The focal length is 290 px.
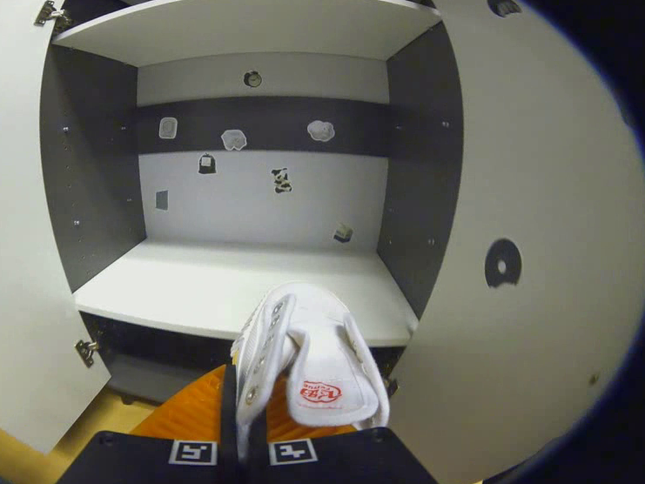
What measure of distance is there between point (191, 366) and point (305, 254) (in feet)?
1.06

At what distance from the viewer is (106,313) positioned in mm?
276

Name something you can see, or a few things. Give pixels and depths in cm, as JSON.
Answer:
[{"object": "white canvas sneaker", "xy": [310, 357], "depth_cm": 12.8}]

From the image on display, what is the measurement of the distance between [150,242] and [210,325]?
0.33 m

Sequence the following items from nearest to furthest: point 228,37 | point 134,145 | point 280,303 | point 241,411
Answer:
point 241,411
point 280,303
point 228,37
point 134,145

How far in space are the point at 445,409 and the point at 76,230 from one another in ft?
1.75

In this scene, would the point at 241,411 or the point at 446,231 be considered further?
the point at 446,231

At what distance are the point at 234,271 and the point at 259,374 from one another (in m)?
0.35

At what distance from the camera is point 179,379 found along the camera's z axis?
38.8cm

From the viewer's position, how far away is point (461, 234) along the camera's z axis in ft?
0.84

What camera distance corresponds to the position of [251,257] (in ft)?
1.63

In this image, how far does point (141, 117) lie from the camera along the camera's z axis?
0.42 metres

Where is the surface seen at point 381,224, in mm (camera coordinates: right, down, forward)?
(121, -39, 554)

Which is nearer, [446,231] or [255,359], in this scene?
[255,359]

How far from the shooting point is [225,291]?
0.38 metres

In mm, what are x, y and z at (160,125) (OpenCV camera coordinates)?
(-302, -268, 439)

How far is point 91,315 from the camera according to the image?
0.31 m

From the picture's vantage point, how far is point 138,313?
0.29 m
